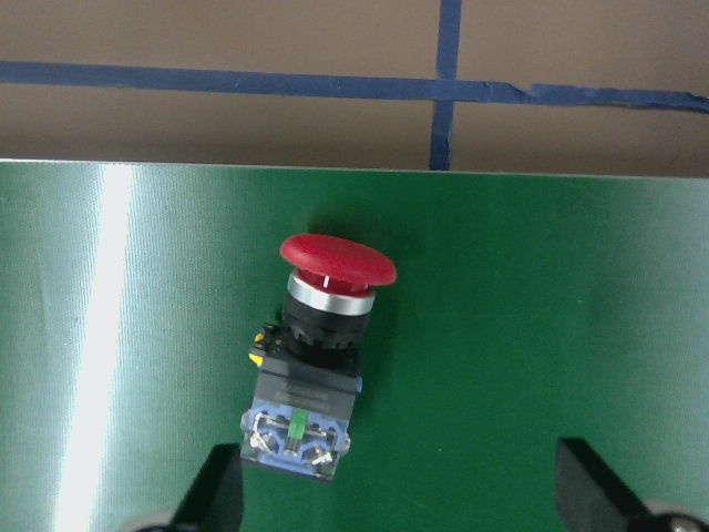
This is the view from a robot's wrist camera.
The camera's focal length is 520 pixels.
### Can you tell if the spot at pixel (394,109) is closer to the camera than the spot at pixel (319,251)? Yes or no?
No.

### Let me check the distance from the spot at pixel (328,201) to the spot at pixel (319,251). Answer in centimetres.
2.5 cm.

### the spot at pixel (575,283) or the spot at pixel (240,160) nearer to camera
The spot at pixel (575,283).

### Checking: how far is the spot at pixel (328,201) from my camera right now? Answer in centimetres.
18.9 cm.

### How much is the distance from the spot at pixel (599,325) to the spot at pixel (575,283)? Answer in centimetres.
1.9 cm.

